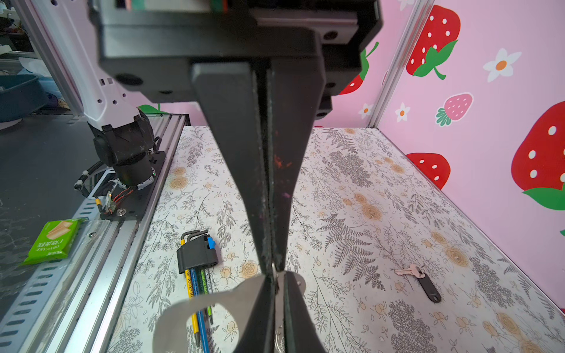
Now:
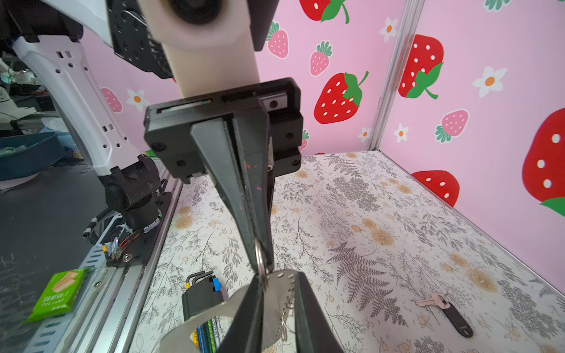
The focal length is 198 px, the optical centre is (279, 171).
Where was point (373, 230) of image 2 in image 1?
[363, 205]
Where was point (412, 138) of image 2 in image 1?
[412, 119]
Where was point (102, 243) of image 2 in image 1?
[95, 196]
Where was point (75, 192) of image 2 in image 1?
[63, 143]
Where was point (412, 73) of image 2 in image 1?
[423, 49]
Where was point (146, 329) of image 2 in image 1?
[143, 278]
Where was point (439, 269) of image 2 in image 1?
[419, 244]
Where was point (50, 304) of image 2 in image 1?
[45, 249]
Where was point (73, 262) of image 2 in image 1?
[66, 211]
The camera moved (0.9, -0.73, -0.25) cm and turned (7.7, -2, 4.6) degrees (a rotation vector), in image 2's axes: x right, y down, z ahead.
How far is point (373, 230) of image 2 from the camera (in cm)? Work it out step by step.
Match in image 1: (363, 205)
Lens distortion: small
With the camera's turn undone = (363, 205) rotated by (-7.7, 2, -4.6) degrees = (378, 226)
Shift in x = 378 - 373 = 5 px, too small to triangulate
Estimated depth ≈ 45.7 cm
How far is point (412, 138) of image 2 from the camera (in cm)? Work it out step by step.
Match in image 1: (412, 119)
Lens distortion: small
With the camera's turn undone = (412, 119) rotated by (-7.7, 2, -4.6) degrees = (415, 135)
Shift in x = 415 - 412 = 3 px, too small to triangulate
Estimated depth ≈ 66.9 cm
